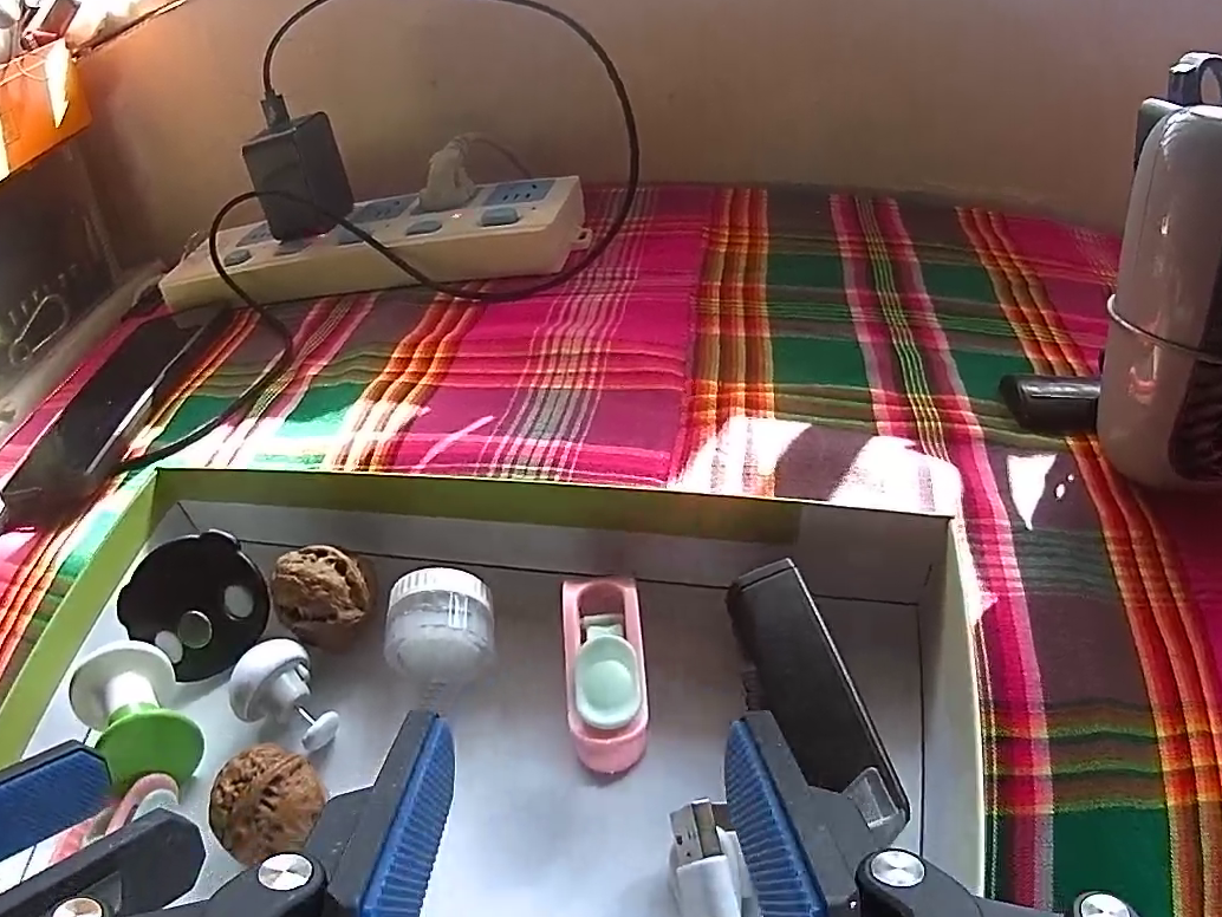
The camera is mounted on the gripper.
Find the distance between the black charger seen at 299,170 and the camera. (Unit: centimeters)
33.5 centimeters

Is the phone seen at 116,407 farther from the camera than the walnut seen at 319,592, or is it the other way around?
the phone

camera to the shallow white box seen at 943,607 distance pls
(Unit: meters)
0.156 meters

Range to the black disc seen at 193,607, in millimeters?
190 millimeters

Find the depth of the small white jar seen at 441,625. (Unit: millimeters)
169 millimeters

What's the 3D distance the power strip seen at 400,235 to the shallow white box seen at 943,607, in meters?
0.312 meters

